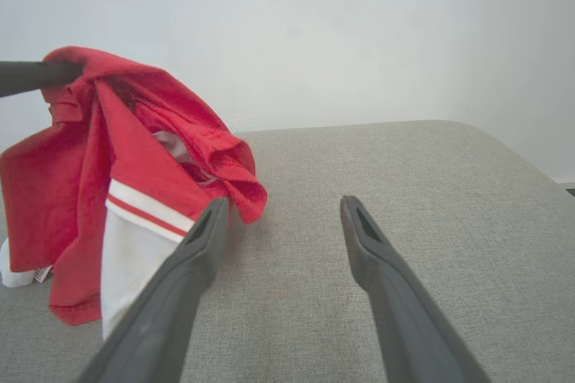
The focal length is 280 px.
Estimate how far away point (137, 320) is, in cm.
6.3
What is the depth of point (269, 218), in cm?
30.1
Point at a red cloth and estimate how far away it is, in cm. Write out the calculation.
Location: (126, 102)
Edges: (7, 228), (205, 103)
Span in pixels = √((205 − 7)² + (228 − 103)²) = 234 px
Physical span ≈ 17.5 cm
Distance from the camera = focal length × physical span / span in pixels = 280 × 17.5 / 234 = 20.9 cm
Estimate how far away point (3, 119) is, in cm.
66.5
